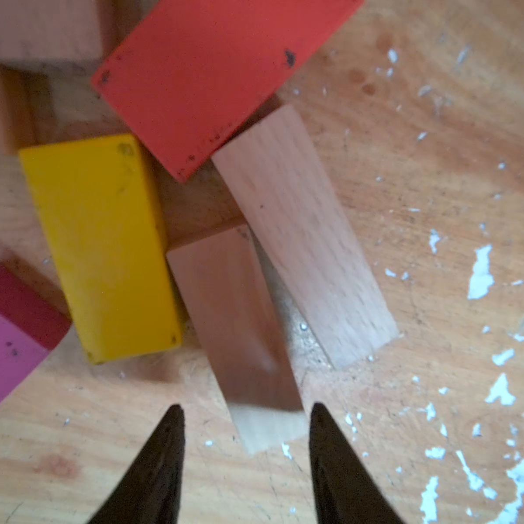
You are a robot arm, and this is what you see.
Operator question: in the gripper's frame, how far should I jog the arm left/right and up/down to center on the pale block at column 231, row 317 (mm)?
5 millimetres left, then 31 millimetres up
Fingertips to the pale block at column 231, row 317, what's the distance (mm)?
About 33 millimetres
